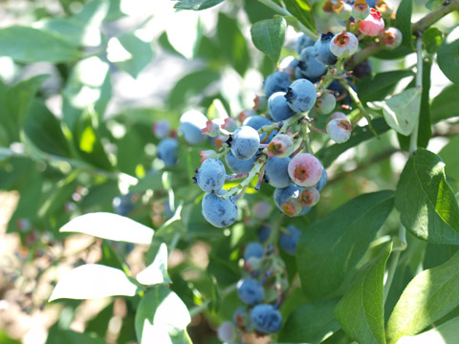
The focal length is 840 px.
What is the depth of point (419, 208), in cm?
31.3
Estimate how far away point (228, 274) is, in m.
0.410
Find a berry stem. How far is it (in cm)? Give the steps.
Pixel: (420, 88)
Edges: (412, 153), (421, 35)
Size in pixels = sqrt((421 - 412)^2 + (153 - 35)^2) = 118 px
Actual size: about 4.7 cm
Depth = focal length * actual size / size in pixels = 840 * 4.7 / 118 = 33.5 cm
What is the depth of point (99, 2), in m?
0.455
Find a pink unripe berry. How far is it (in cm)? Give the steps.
Pixel: (305, 169)
Edges: (291, 160), (319, 179)
Size in pixels = sqrt((319 - 291)^2 + (179 - 160)^2) = 34 px
Actual size: about 1.2 cm
Depth = focal length * actual size / size in pixels = 840 * 1.2 / 34 = 29.6 cm
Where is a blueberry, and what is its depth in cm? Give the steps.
Pixel: (219, 209)
Edges: (204, 197), (234, 221)
Size in pixels = sqrt((234 - 204)^2 + (221 - 197)^2) = 38 px
Actual size: about 1.3 cm
Depth = focal length * actual size / size in pixels = 840 * 1.3 / 38 = 28.7 cm
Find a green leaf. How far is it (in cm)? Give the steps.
Pixel: (339, 242)
Edges: (302, 287), (385, 190)
Size in pixels = sqrt((385 - 302)^2 + (287 - 190)^2) = 128 px
Actual size: about 5.3 cm
Depth = focal length * actual size / size in pixels = 840 * 5.3 / 128 = 34.8 cm
